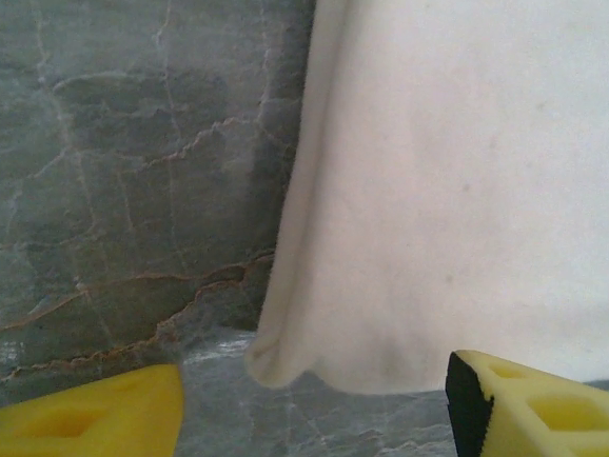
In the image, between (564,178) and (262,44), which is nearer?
(262,44)

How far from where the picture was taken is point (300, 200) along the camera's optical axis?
104 mm

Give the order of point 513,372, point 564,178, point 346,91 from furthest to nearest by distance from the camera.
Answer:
point 564,178
point 346,91
point 513,372

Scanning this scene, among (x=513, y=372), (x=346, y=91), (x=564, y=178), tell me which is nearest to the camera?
(x=513, y=372)

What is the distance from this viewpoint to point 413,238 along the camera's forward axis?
116mm

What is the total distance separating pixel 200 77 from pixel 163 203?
0.097ft

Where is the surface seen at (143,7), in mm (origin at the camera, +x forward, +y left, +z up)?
(85, 33, 46)

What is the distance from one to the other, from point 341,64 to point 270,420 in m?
0.098

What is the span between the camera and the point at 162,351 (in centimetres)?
10.3

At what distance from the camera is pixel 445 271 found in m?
0.121

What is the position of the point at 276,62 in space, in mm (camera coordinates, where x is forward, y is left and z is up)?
(96, 7, 39)

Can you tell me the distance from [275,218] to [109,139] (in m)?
0.042

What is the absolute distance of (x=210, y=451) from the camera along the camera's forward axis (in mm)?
114

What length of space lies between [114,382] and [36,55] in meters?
0.065

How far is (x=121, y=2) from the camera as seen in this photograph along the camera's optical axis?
8.3 centimetres

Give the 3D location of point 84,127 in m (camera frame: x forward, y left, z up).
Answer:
(0.087, 0.046, 0.021)

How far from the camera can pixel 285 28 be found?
9.5 centimetres

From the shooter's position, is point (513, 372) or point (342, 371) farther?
point (342, 371)

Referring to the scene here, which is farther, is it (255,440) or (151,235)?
(255,440)

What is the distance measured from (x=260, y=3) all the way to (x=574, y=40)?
91 millimetres

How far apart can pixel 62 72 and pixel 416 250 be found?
0.096 m

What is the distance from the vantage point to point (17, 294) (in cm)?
9.0

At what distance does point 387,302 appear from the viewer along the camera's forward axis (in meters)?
0.118
